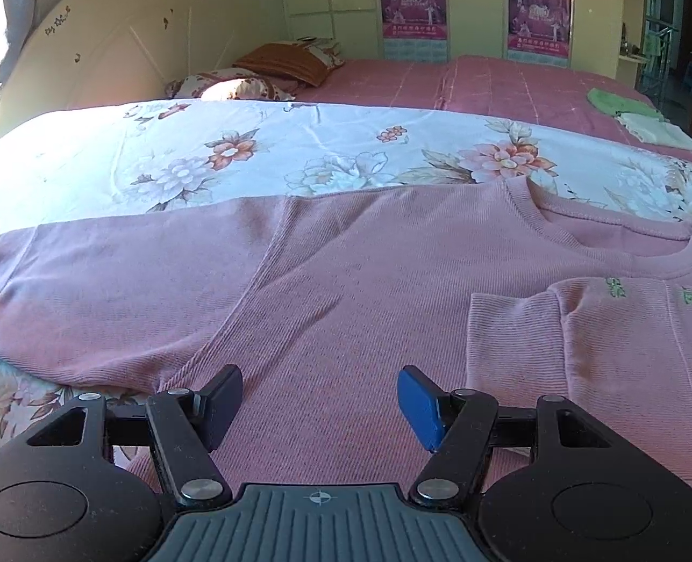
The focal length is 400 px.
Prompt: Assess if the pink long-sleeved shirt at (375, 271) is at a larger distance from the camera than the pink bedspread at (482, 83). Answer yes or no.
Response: no

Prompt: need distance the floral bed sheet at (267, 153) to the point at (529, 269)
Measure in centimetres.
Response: 27.6 centimetres

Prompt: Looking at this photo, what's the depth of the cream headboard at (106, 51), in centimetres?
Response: 93.5 centimetres

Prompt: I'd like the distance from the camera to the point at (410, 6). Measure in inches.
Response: 75.4 inches

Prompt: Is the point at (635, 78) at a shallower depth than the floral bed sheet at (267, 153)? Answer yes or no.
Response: no

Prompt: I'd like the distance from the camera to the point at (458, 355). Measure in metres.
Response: 0.200 metres

